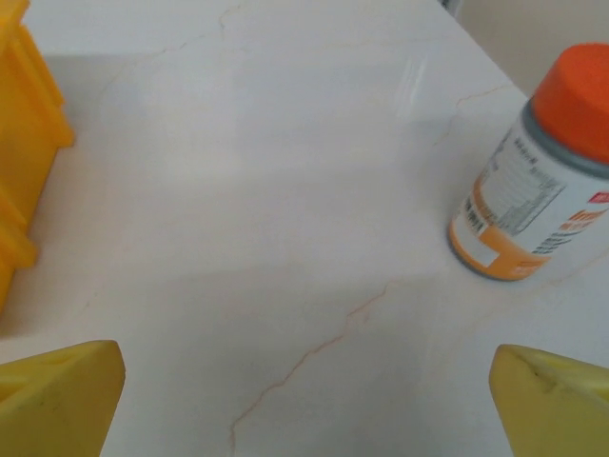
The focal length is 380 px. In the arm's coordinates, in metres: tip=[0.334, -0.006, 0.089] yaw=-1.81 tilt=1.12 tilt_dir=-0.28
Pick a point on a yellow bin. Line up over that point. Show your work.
Yellow bin: at (21, 133)
Spot straight below the gripper: (291, 422)
Error right in the picture ≈ -0.147 m
Error up in the picture ≈ 0.125 m
Picture right, in the arm's axes = (cos(yaw), sin(yaw)) = (cos(-1.81), sin(-1.81)) = (-0.237, -0.972)
Picture up, in the arm's axes = (-sin(yaw), cos(yaw)) = (0.972, -0.237)
Move = error right · picture right + error up · picture up = -0.147 · (-0.237, -0.972) + 0.125 · (0.972, -0.237) = (0.156, 0.113) m
Target = tip + move = (0.334, -0.006) + (0.156, 0.113) = (0.490, 0.107) m
Distance to move = √(0.156² + 0.113²) = 0.193 m
Lined up before moving (within 0.02 m)? 0.193 ≥ 0.02, so no
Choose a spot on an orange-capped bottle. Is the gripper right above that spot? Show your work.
Orange-capped bottle: at (538, 186)
Spot straight below the gripper: (291, 422)
Error right in the picture ≈ 0.099 m
Error up in the picture ≈ 0.081 m
Picture right, in the arm's axes = (cos(yaw), sin(yaw)) = (cos(-1.81), sin(-1.81)) = (-0.237, -0.972)
Picture up, in the arm's axes = (-sin(yaw), cos(yaw)) = (0.972, -0.237)
Move = error right · picture right + error up · picture up = 0.099 · (-0.237, -0.972) + 0.081 · (0.972, -0.237) = (0.055, -0.115) m
Target = tip + move = (0.334, -0.006) + (0.055, -0.115) = (0.389, -0.121) m
Distance to move = √(0.055² + (-0.115)²) = 0.127 m
Lined up (within 0.02 m)? 0.127 ≥ 0.02, so no
